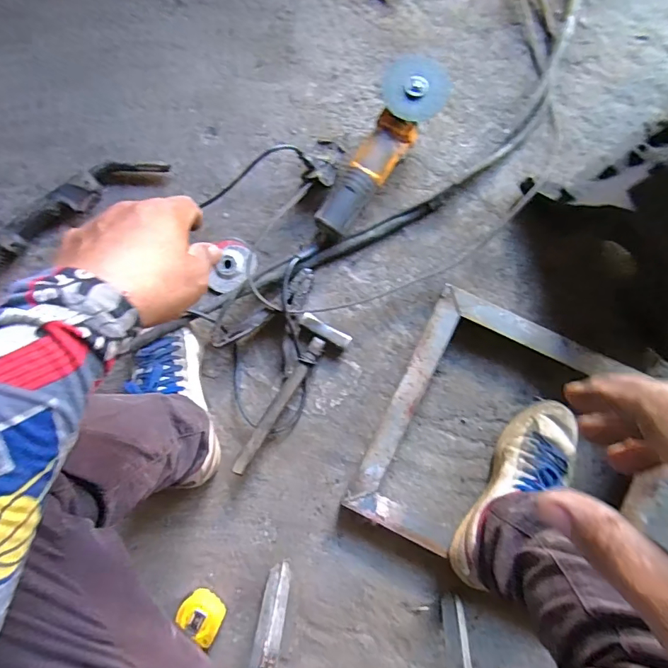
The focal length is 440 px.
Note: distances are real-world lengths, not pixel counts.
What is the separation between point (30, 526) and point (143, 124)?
739 mm

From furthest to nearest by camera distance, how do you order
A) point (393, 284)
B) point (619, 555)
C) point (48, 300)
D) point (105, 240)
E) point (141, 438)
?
point (393, 284)
point (141, 438)
point (105, 240)
point (48, 300)
point (619, 555)

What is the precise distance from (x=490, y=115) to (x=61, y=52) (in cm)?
75.6

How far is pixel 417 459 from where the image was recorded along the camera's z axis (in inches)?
27.21

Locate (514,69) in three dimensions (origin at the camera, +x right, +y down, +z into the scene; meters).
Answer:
(0.310, -0.454, 0.757)

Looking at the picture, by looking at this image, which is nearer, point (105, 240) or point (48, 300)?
point (48, 300)

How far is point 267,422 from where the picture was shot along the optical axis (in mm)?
659

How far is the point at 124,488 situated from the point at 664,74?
40.59 inches

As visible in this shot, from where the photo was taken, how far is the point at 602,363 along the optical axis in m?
0.65

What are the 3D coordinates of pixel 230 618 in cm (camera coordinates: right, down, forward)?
(-15.9, 43.7, 67.6)

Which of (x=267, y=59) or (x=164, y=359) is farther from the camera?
(x=267, y=59)

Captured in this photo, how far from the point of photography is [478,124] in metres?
0.75

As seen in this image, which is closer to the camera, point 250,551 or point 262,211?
point 250,551

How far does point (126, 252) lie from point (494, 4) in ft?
2.78

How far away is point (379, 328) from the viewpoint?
2.339 feet

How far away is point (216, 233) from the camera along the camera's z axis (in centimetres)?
74.8

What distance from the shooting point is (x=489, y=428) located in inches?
26.93

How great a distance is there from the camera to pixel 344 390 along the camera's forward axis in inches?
27.46

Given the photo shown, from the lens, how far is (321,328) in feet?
2.26

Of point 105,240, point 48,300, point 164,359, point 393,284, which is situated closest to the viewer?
point 48,300

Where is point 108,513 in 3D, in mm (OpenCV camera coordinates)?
(-198, 157, 387)

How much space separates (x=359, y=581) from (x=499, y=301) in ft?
1.60

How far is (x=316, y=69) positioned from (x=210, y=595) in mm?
869
